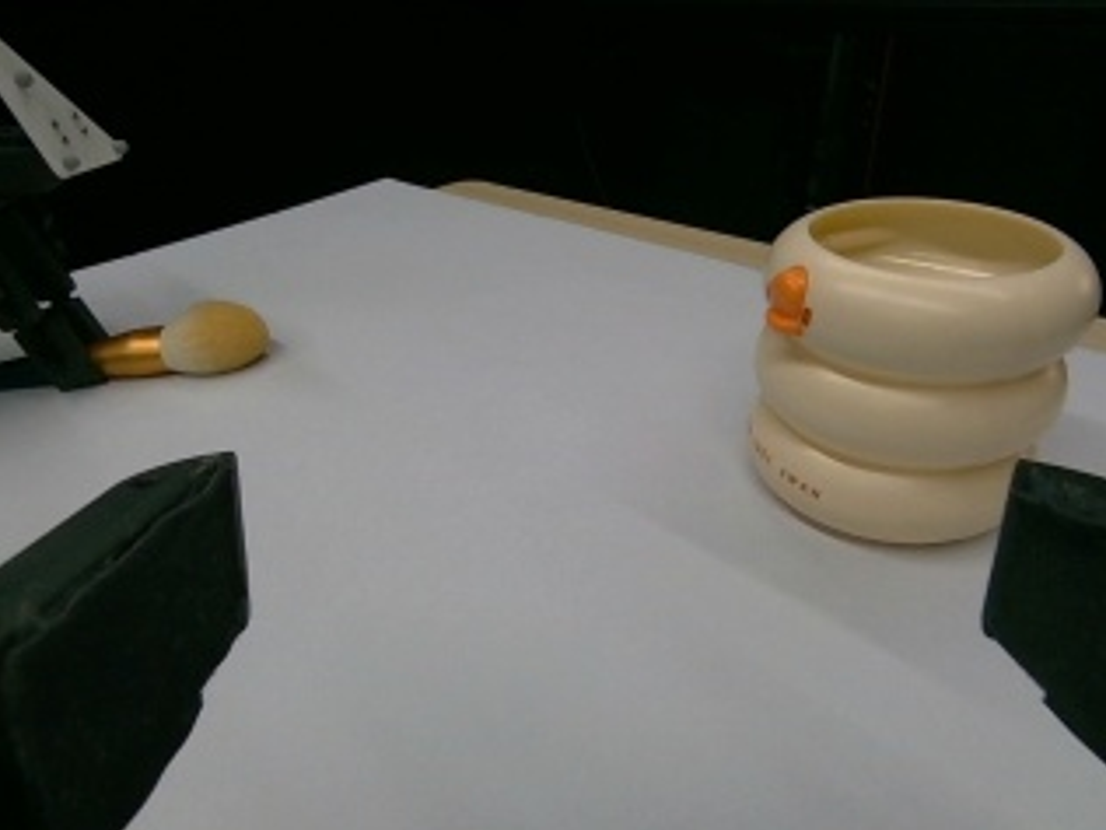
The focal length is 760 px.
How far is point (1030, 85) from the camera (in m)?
1.434
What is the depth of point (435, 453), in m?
0.336
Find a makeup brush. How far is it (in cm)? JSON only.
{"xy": [211, 341], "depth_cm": 40.2}
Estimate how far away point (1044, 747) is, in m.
0.198
